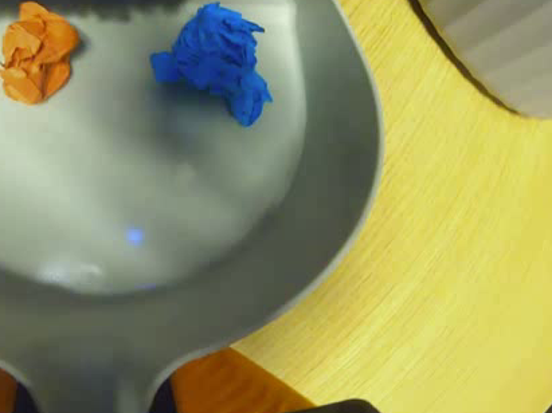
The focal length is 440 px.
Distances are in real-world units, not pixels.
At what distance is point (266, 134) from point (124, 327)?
99 millimetres

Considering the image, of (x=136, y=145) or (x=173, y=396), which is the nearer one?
(x=173, y=396)

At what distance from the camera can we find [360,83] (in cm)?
15.5

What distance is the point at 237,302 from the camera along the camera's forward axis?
13.6cm

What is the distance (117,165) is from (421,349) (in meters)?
0.184

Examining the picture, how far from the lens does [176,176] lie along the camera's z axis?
160 mm

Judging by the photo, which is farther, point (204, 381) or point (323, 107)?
point (323, 107)

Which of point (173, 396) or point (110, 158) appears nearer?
point (173, 396)

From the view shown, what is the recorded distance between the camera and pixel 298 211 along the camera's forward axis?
6.36 inches

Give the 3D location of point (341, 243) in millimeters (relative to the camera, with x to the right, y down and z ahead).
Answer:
(21, 13, 135)

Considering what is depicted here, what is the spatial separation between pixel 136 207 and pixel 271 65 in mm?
88

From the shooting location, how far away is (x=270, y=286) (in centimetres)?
13.7

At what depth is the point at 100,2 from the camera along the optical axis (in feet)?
0.467

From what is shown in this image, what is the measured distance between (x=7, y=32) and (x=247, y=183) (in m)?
0.115

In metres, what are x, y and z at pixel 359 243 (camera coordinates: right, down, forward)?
(0.039, 0.019, 0.195)

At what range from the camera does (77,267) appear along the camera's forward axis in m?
0.141

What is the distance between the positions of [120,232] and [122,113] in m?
0.052

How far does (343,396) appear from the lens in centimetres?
19.1

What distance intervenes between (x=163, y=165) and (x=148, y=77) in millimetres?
41

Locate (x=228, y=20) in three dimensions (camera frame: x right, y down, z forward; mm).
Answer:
(-13, -77, 146)

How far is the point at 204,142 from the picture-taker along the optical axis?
164mm
